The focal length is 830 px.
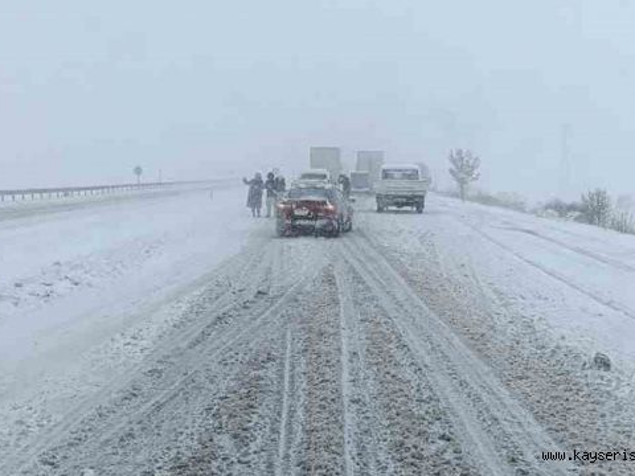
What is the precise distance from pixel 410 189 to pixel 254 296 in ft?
91.2

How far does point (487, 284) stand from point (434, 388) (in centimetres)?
756

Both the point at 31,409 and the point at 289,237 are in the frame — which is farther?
the point at 289,237

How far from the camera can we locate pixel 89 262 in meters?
18.2

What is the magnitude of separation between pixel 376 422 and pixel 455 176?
2538 inches

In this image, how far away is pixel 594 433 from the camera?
6.34 meters

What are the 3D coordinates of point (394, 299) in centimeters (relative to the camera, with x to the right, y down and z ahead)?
(122, 97, 1303)

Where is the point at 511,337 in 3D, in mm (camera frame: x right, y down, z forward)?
(2366, 1220, 10136)

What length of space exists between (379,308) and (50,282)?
6.44 m

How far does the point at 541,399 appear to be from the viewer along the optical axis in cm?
728

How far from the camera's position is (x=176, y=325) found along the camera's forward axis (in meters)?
11.0

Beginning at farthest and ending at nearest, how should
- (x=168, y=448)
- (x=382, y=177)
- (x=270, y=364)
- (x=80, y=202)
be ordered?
(x=80, y=202) > (x=382, y=177) > (x=270, y=364) > (x=168, y=448)

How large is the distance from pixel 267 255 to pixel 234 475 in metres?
14.6

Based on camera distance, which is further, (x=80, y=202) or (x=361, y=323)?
(x=80, y=202)

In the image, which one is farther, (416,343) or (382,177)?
(382,177)

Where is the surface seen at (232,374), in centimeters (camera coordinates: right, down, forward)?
(-85, 136, 822)

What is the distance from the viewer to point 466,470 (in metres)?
5.56

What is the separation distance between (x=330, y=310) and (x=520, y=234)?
51.7 ft

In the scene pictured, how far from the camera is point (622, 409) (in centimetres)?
706

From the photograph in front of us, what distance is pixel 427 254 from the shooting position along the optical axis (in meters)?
20.1

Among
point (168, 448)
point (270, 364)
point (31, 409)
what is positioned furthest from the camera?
point (270, 364)

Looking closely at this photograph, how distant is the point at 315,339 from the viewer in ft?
32.6

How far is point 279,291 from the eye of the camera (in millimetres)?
13955
